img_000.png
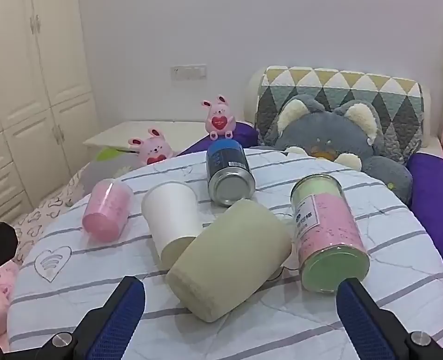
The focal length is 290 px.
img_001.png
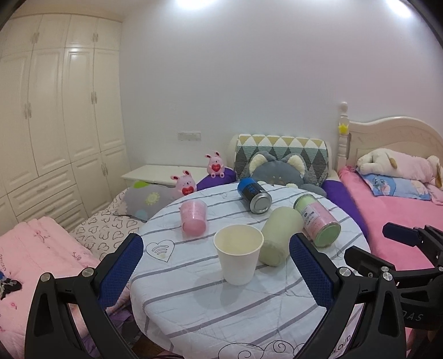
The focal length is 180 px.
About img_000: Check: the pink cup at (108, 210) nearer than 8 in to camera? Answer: No.
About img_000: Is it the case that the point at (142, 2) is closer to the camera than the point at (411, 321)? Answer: No.
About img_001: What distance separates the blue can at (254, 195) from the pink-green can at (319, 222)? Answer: The distance is about 7 in.
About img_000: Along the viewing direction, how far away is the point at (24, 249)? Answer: It's roughly 41 in from the lens.
